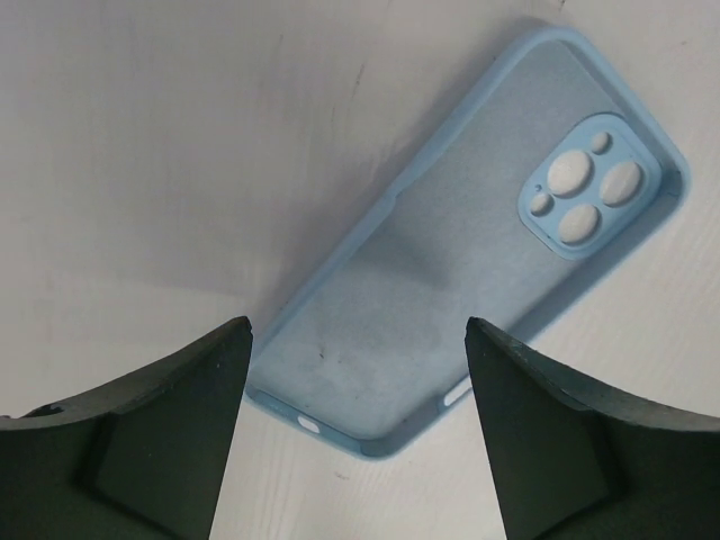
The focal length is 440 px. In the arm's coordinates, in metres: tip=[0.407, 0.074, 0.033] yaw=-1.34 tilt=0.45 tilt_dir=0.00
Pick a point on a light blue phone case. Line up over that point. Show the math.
Light blue phone case: pixel (361, 365)
Spot straight below the gripper: (352, 300)
Gap right in the image ≈ 0.003 m
Gap up in the image ≈ -0.031 m
Image right, in the arm's axes = (cos(yaw), sin(yaw)) = (cos(-1.34), sin(-1.34)) = (0.229, -0.973)
Image up, in the arm's axes = (-sin(yaw), cos(yaw)) = (0.973, 0.229)
Move = gap right × image right + gap up × image up = 0.003 × (0.229, -0.973) + (-0.031) × (0.973, 0.229) = (-0.029, -0.010) m
Target = tip + move = (0.407, 0.074) + (-0.029, -0.010) = (0.378, 0.064) m
Distance to move = √((-0.029)² + (-0.010)²) = 0.031 m
Lined up to begin with (within 0.02 m)? 0.031 ≥ 0.02, so no
